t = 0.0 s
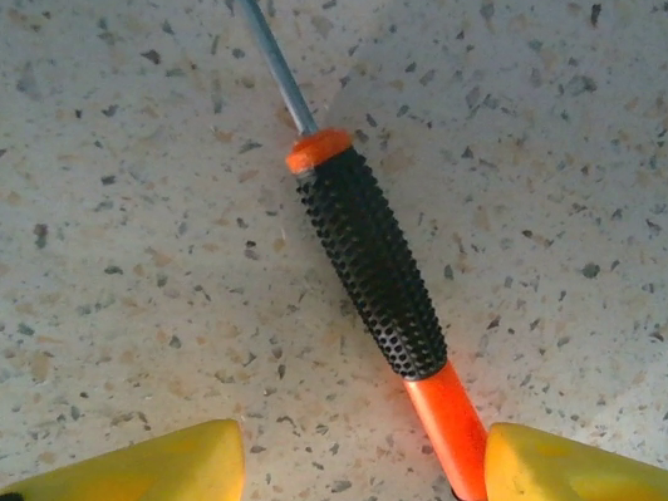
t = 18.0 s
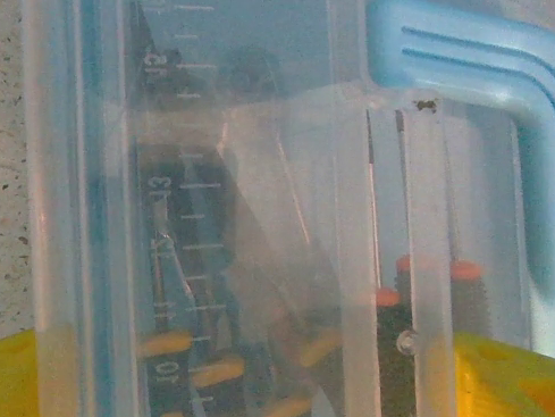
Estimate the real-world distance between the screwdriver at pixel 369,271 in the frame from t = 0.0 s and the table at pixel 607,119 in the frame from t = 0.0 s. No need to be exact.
55mm
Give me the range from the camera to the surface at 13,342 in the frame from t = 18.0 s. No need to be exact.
80mm
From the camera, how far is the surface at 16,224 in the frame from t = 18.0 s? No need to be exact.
167mm
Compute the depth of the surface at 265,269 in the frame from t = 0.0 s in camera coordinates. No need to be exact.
91mm
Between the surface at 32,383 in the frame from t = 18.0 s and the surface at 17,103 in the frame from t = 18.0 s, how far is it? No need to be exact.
133mm
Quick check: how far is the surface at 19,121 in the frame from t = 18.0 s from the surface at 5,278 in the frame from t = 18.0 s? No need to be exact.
62mm
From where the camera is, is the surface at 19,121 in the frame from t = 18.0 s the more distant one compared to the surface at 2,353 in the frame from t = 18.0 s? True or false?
True
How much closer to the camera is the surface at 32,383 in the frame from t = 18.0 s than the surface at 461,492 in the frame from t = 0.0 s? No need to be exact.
21mm
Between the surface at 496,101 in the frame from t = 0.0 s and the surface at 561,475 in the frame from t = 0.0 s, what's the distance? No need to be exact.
62mm
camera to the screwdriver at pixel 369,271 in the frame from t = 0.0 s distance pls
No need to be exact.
81mm
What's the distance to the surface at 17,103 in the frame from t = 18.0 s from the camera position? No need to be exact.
167mm
